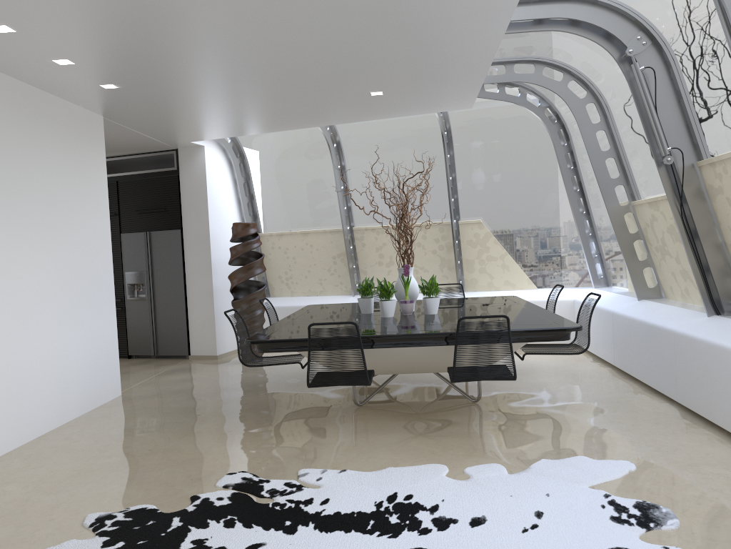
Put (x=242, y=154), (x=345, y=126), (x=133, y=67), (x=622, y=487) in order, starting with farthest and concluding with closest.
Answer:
(x=242, y=154) > (x=345, y=126) > (x=133, y=67) > (x=622, y=487)

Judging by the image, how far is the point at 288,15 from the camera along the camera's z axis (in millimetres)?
4042

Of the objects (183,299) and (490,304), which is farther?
(183,299)

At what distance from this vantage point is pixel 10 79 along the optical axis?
5.02 m

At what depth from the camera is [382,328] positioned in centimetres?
499

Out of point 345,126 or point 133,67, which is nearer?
point 133,67

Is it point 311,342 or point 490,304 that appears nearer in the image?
point 311,342

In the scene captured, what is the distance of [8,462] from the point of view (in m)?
4.51

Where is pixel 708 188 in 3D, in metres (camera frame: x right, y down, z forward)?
(2.59, -0.65, 4.78)

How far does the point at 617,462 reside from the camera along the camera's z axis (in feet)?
12.7

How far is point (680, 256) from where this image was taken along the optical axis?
5.73 meters

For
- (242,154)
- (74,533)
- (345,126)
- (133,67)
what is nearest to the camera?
(74,533)

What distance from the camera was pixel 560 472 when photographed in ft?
12.3

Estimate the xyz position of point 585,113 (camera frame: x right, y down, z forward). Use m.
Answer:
(2.25, -1.64, 6.46)

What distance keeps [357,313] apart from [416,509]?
312 cm

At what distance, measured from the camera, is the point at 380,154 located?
28.8 ft

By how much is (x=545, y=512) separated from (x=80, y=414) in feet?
14.4

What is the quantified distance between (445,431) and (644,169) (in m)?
3.24

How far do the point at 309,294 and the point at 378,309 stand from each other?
3268mm

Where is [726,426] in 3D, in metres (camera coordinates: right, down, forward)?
(2.41, 1.01, 4.24)

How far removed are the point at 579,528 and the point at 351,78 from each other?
13.4 ft

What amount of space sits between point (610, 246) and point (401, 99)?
3322 mm

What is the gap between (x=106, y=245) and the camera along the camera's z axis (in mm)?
6468
